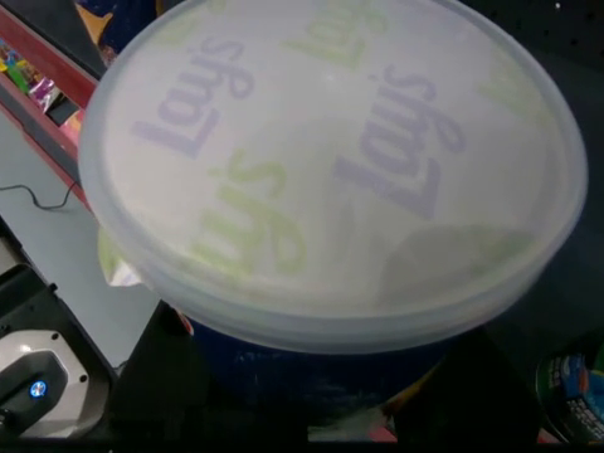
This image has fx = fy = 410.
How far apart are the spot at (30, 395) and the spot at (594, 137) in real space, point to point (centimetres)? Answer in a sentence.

Measured in 3D, the distance from the spot at (30, 395) to the spot at (594, 137) is 55.9 centimeters.

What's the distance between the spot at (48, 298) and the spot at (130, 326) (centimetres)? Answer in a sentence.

distance from the spot at (48, 298) to the spot at (130, 326) is roughly 81.5 centimeters

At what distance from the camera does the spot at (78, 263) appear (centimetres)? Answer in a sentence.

The distance from the camera to the spot at (78, 263) is 129.7 centimeters.

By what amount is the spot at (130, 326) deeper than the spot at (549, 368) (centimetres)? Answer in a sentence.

From the viewpoint, the spot at (130, 326) is farther than the spot at (549, 368) by approximately 95.8 centimeters.

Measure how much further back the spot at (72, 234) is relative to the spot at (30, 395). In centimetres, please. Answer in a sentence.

From the viewpoint, the spot at (72, 234) is farther than the spot at (30, 395) by approximately 95.1 centimeters.

